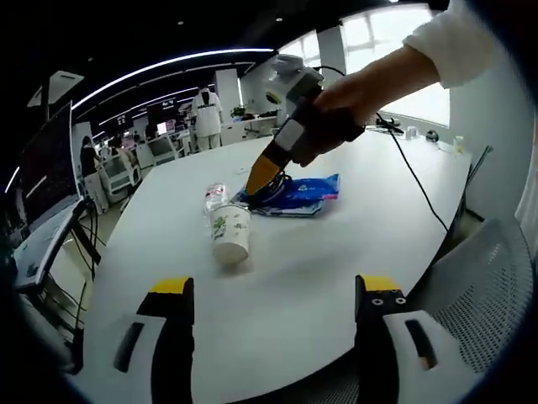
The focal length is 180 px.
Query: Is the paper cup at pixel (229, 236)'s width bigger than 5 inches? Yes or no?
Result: No.
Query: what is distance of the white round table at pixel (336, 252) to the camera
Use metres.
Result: 0.257
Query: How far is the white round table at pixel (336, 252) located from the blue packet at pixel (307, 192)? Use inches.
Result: 6.4
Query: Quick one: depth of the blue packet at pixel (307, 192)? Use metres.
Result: 0.382
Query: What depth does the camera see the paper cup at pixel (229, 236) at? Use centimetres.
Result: 23.9
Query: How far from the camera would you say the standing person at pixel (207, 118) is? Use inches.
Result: 94.2
